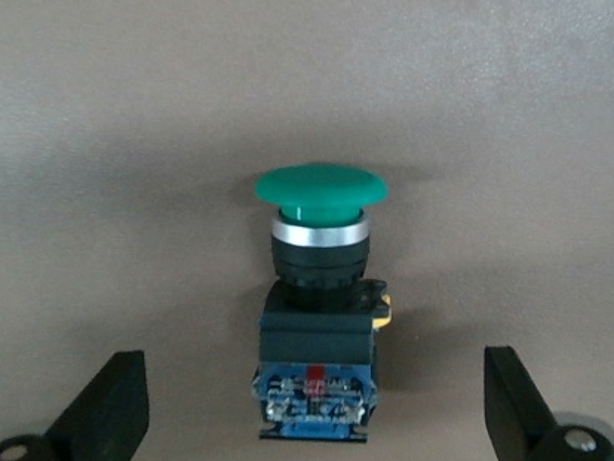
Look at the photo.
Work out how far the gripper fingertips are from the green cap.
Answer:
4.8 cm.
